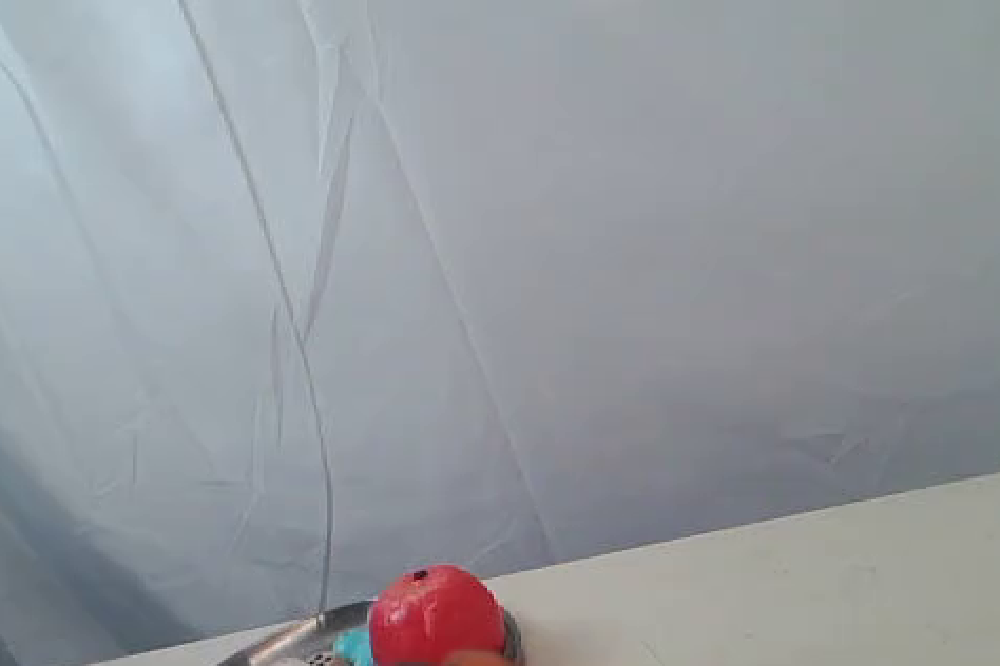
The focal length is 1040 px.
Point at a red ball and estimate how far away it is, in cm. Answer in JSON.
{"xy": [437, 612], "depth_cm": 58.7}
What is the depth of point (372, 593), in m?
0.958
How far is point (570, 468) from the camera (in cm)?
84.8
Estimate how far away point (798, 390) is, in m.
0.768
